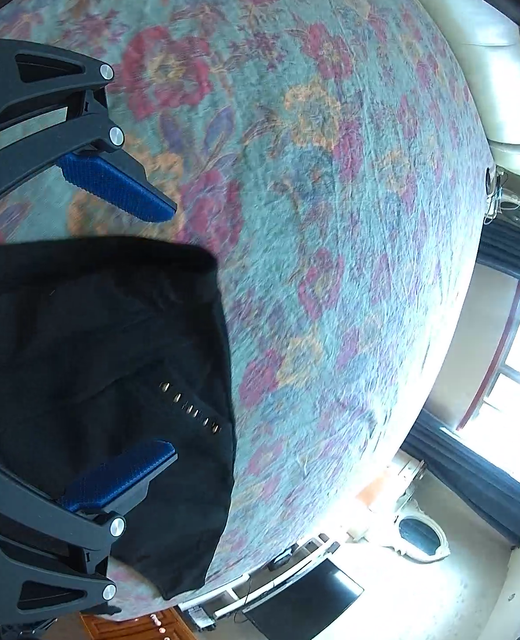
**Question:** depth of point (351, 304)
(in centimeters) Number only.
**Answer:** 32.4

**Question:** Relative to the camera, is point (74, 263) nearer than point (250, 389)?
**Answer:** Yep

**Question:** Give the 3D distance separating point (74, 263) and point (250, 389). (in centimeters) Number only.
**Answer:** 19.8

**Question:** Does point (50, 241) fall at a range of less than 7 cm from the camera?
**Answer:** Nope

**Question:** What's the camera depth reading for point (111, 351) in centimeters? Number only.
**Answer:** 15.3

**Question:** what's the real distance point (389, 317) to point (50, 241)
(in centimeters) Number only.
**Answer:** 45.5

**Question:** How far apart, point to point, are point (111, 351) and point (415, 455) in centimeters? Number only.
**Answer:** 333.6

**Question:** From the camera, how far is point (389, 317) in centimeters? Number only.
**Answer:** 41.9

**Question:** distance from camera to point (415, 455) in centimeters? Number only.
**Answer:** 244.4

